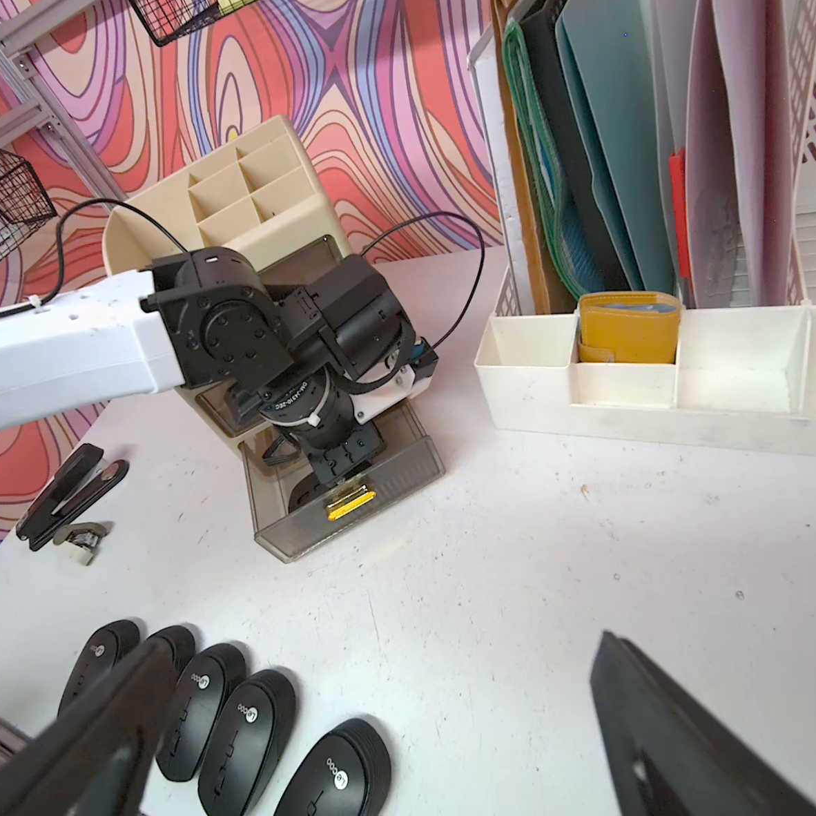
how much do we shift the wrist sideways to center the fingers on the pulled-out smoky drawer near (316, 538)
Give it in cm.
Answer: left by 7.5 cm
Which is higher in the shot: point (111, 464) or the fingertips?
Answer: point (111, 464)
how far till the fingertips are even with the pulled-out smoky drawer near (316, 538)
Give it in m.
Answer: 0.297 m
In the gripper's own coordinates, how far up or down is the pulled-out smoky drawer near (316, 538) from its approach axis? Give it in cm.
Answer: down by 23.6 cm
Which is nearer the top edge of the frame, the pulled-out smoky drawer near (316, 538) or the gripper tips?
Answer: the pulled-out smoky drawer near (316, 538)
